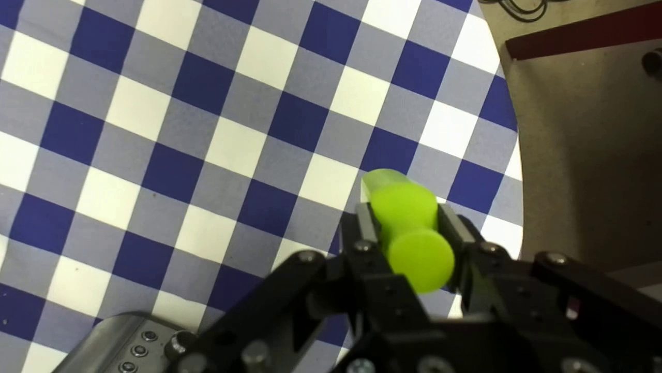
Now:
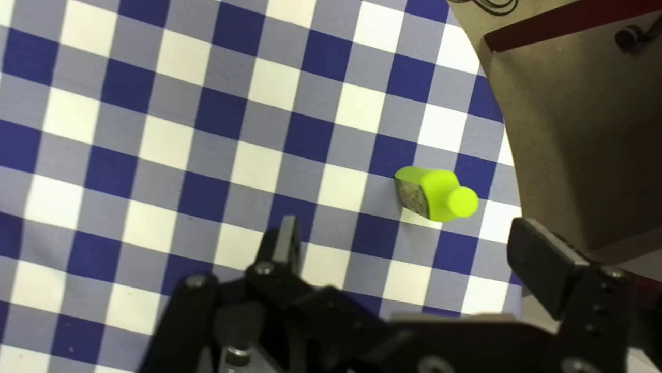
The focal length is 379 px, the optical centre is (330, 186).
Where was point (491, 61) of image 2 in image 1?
[509, 67]
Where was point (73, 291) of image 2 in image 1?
[15, 259]
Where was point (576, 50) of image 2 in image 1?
[599, 68]
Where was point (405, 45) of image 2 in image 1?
[419, 32]
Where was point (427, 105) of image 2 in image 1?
[435, 102]
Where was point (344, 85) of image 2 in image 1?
[346, 68]
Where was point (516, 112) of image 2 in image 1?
[529, 125]
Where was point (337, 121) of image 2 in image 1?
[332, 108]
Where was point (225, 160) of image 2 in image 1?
[201, 136]
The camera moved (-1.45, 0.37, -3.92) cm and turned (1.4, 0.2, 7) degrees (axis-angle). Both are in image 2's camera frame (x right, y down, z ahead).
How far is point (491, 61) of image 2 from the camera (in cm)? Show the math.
In image 1: (509, 67)
Lens distortion: small
Without the rotation = (509, 67) rotated by (-1.4, -0.2, -7) degrees = (491, 57)
Shift in y = 57 - 61 = -4 px, too small to triangulate
Estimated depth: about 118.5 cm
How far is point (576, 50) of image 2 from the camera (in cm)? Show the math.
In image 1: (599, 68)
Lens distortion: small
Without the rotation = (599, 68) rotated by (-1.4, -0.2, -7) degrees = (579, 47)
Shift in x = 579 - 576 = 3 px, too small to triangulate
Estimated depth: about 120.9 cm
